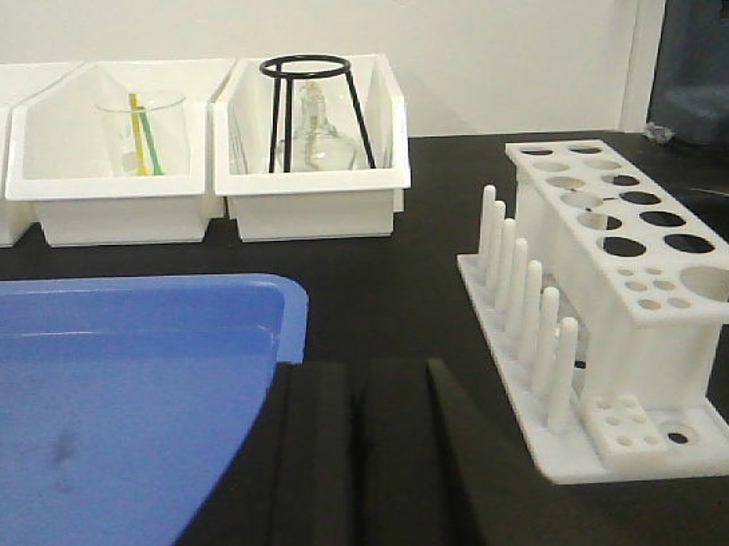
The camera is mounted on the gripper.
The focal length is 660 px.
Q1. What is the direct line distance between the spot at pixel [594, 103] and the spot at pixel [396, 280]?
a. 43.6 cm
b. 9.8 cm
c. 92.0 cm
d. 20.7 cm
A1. a

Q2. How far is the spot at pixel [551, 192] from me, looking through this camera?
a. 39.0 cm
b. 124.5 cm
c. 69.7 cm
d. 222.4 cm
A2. a

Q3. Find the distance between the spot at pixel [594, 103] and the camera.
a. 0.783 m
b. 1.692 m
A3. a

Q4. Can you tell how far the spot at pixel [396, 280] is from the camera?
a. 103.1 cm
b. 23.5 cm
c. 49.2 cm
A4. c

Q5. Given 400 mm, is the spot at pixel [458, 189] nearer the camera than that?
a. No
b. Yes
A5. a

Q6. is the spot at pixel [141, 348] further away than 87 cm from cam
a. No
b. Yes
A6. a

